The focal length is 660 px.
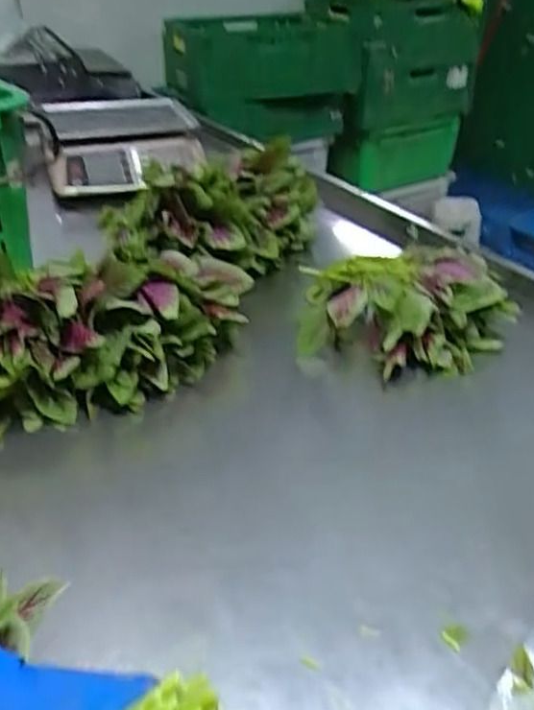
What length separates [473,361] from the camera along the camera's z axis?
3.030ft

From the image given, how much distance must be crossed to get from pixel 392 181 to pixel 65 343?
2283mm

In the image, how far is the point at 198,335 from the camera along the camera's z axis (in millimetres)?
848

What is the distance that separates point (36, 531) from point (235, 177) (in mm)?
643

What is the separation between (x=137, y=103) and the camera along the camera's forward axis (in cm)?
143.0

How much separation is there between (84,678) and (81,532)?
0.414 metres

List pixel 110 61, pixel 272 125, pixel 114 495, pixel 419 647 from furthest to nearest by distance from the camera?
pixel 272 125, pixel 110 61, pixel 114 495, pixel 419 647

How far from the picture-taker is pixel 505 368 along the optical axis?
90.0cm

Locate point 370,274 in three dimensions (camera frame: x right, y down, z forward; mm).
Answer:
(151, -117, 967)

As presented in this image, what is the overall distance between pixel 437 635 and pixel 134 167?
102.6 centimetres

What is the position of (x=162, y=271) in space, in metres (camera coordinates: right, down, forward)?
(-0.133, -0.107, 0.845)

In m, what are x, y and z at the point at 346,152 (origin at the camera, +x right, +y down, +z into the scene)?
(0.290, -0.741, 2.433)

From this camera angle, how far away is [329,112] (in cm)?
208.0

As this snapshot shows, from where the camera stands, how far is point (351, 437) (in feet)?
2.576

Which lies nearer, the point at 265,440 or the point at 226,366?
the point at 265,440

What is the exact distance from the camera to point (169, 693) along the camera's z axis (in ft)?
0.858

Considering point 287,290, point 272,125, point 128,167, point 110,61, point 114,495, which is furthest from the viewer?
point 272,125

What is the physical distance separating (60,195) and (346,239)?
0.579 m

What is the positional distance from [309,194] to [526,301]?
413 mm

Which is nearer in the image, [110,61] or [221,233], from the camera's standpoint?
[221,233]

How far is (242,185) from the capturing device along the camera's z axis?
1.104m

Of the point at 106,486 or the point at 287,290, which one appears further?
the point at 287,290

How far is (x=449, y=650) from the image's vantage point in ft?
1.862
